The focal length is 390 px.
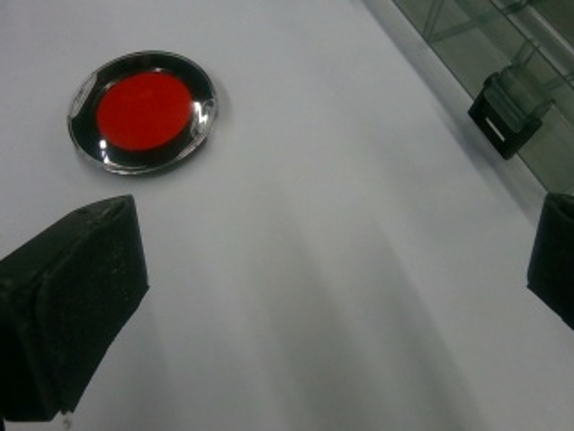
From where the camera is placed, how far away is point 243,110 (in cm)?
17.3

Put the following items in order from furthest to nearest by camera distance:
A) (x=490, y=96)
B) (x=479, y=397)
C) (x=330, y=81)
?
1. (x=330, y=81)
2. (x=490, y=96)
3. (x=479, y=397)

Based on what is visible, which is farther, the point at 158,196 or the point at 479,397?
the point at 158,196

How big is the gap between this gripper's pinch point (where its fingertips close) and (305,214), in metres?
0.042

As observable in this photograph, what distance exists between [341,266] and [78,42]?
0.167m

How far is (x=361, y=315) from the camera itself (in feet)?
0.448

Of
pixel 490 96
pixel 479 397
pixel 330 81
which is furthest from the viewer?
pixel 330 81

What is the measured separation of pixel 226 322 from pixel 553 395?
0.112 metres

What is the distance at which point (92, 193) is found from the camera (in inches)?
6.30

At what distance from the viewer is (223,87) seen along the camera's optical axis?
7.03 inches

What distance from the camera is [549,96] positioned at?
127 mm

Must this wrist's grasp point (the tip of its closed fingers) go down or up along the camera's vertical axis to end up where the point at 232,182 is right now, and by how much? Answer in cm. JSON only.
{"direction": "up", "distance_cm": 2.0}

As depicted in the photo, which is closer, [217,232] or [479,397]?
[479,397]

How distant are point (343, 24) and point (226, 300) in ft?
0.473

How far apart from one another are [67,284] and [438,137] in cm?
14.8

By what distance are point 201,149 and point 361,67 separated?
83 millimetres

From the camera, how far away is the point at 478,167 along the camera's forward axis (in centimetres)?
15.7

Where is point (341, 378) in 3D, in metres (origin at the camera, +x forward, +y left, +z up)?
(0.128, -0.018, -0.054)

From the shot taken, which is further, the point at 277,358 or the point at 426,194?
the point at 426,194

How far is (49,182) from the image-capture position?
6.41 inches

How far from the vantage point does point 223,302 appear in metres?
0.140

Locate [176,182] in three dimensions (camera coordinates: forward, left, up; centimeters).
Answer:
(16.0, 4.4, 1.3)

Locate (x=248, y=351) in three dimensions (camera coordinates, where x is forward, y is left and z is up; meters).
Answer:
(0.133, 0.013, -0.046)

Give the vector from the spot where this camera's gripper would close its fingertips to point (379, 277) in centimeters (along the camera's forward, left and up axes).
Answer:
(3.0, -1.9, -1.6)

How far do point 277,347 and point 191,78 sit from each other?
0.117 metres

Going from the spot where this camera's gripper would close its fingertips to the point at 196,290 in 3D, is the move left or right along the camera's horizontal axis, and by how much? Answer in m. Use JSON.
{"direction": "left", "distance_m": 0.047}

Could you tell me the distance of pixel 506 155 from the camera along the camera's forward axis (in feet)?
0.494
